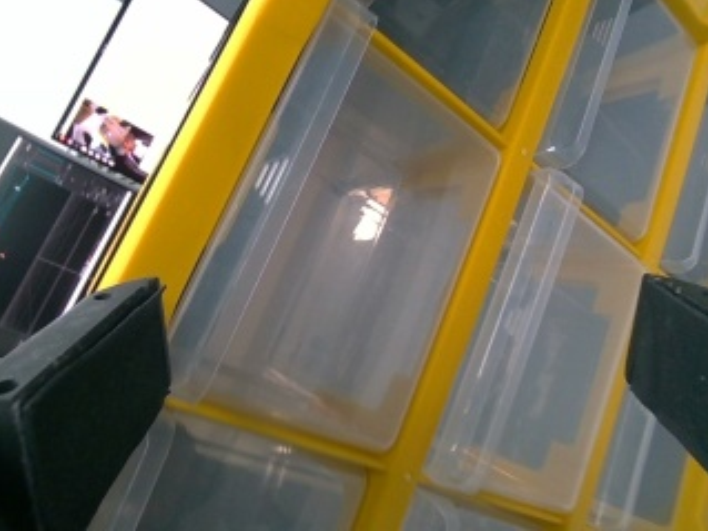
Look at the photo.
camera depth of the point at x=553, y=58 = 18.8 cm
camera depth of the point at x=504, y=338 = 16.8 cm
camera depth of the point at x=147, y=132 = 144.6 cm
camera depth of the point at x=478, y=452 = 16.7 cm
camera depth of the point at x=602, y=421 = 20.6 cm
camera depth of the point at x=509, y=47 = 18.3 cm
